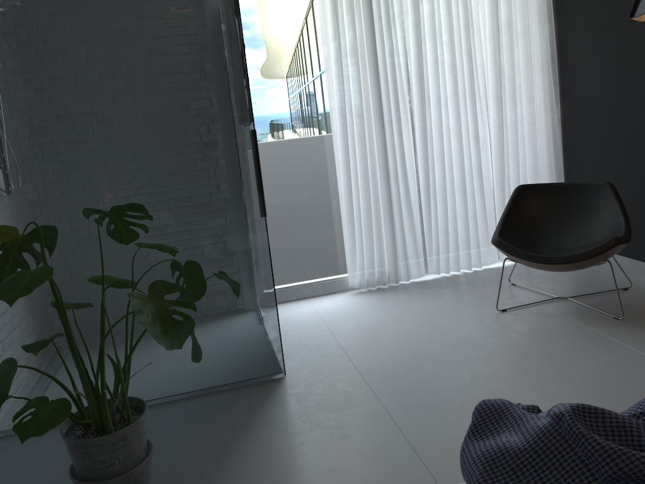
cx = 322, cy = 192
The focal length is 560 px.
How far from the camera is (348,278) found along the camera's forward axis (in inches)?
164

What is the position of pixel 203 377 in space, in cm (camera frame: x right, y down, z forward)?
(-59, 92, 277)

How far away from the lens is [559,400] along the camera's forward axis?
2.34 m

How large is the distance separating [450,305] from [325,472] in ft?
5.86

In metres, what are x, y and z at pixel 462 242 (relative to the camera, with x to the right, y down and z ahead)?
(1.08, 0.39, 4.29)

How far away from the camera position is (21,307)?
100 inches

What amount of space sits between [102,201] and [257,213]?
2.37ft

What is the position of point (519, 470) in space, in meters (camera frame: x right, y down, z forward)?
(0.38, 0.54, 1.08)

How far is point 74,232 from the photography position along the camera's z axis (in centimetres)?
257

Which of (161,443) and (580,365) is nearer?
(161,443)

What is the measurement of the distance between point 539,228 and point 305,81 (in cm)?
190

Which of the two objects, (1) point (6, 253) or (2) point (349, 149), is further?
(2) point (349, 149)

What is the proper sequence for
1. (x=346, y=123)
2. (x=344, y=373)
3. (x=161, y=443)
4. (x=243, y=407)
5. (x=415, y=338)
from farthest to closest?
1. (x=346, y=123)
2. (x=415, y=338)
3. (x=344, y=373)
4. (x=243, y=407)
5. (x=161, y=443)

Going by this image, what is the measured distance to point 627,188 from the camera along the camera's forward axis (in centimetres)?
378

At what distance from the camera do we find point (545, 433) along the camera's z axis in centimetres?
108

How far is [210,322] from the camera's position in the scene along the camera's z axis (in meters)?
2.75

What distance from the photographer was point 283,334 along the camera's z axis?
3.43 meters

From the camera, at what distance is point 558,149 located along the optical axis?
14.3 feet

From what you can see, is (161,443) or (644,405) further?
(161,443)

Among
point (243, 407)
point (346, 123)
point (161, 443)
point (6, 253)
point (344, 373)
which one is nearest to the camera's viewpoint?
point (6, 253)

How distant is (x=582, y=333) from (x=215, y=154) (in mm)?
2142

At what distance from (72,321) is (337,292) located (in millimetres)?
2026

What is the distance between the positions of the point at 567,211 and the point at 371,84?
1591 mm
